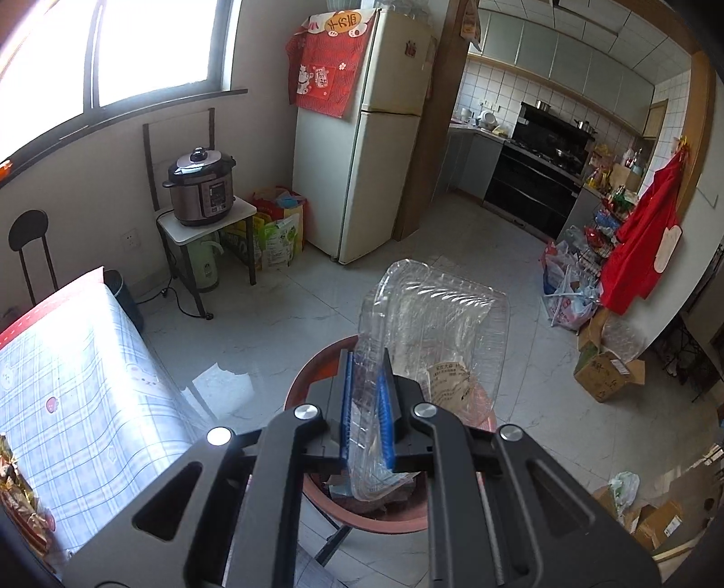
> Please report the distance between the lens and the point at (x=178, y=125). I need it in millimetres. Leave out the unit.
877
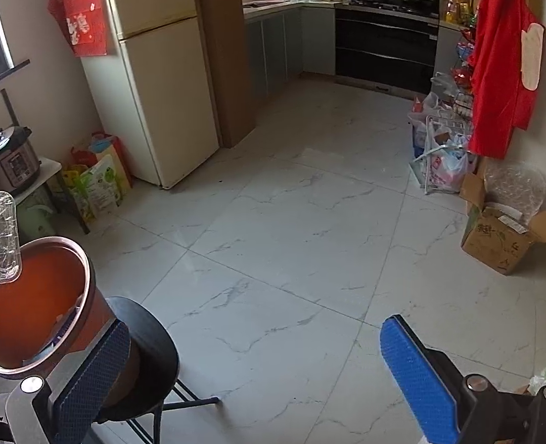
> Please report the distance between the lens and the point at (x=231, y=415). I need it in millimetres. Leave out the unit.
832
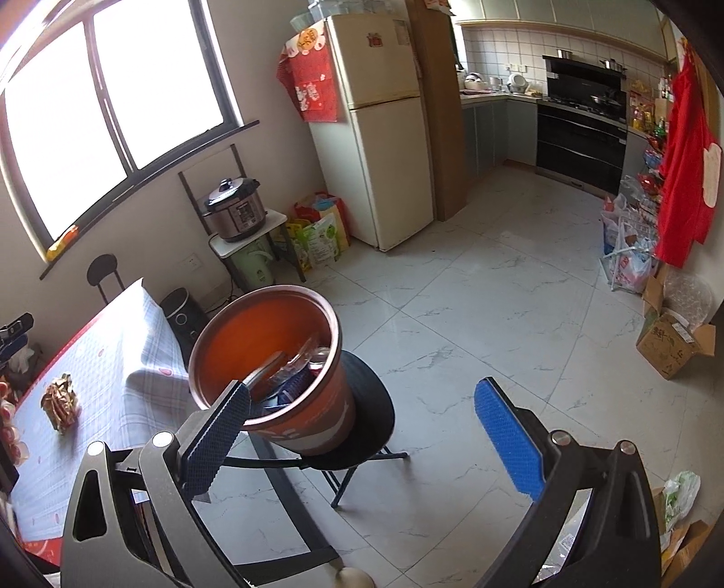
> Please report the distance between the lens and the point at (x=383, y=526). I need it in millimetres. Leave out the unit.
678
